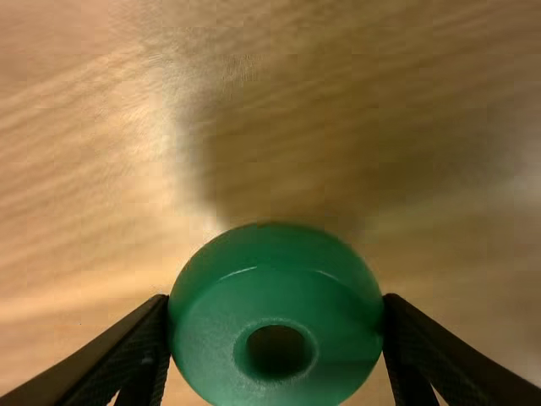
Query: Checking: how far is the spot at pixel (x=269, y=317) from my camera right now in cm? A rough figure will do. Use a full sentence.
Result: The distance from the camera to the spot at pixel (x=269, y=317) is 8 centimeters.
Query: In three-dimensional space, how far apart are the spot at pixel (x=229, y=310) and the spot at pixel (x=204, y=278) in cm? A rough figure will do. Use a full sentence.
Result: A string stretched from the spot at pixel (x=229, y=310) to the spot at pixel (x=204, y=278) would measure 1 centimeter.
Query: Which is the more faraway one, the spot at pixel (x=229, y=310) or the spot at pixel (x=418, y=262)? Use a full sentence.
Result: Comparing the spot at pixel (x=229, y=310) with the spot at pixel (x=418, y=262), the object at greater depth is the spot at pixel (x=418, y=262).
Query: the depth at the spot at pixel (x=191, y=359) in cm? A rough figure will do. Use a full sentence.
Result: From where the picture was taken, the spot at pixel (x=191, y=359) is about 8 centimeters away.
Query: I want to know how far the spot at pixel (x=477, y=88) is from the camera. Measure in cm. A rough figure will do. Use a full sentence.
Result: The photo places the spot at pixel (x=477, y=88) at a depth of 10 centimeters.
